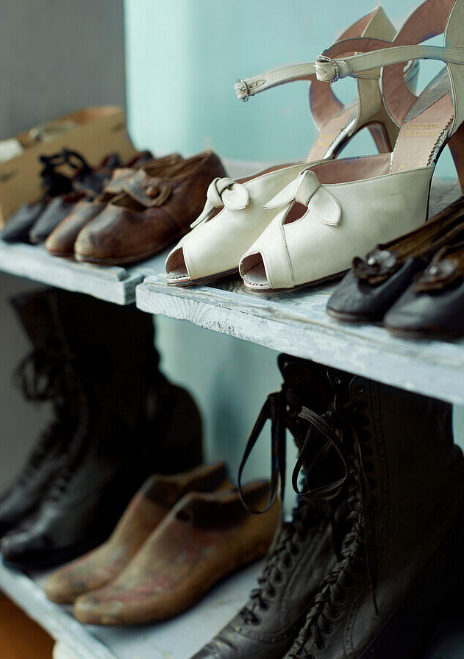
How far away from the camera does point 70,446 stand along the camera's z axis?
1.29 meters

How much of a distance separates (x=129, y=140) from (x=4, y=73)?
0.89ft

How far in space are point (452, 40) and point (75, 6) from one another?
3.03 feet

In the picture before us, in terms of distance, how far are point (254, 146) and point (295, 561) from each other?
2.43 feet

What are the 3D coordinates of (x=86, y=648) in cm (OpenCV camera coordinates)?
(-20, 43, 102)

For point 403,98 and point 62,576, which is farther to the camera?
point 62,576

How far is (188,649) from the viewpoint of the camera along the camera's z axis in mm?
998

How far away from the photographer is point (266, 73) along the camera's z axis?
0.77 m

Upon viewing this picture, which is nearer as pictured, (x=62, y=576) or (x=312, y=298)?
(x=312, y=298)

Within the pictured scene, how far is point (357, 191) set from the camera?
71 centimetres

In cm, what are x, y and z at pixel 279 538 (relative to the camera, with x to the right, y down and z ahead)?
(6, 25, 92)

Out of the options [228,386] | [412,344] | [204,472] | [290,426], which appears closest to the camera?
[412,344]

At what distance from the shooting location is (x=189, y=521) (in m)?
1.11

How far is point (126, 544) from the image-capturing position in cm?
117

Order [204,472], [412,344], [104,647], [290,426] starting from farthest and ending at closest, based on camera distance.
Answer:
1. [204,472]
2. [104,647]
3. [290,426]
4. [412,344]

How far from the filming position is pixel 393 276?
0.62 metres

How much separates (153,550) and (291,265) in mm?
577

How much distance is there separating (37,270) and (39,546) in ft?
1.53

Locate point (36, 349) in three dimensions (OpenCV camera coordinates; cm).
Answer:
(-33, 3, 129)

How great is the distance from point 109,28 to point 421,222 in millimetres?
954

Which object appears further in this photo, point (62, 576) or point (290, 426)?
point (62, 576)

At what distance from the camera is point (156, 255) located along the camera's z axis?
3.13 feet

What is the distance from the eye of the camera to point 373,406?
0.76 m
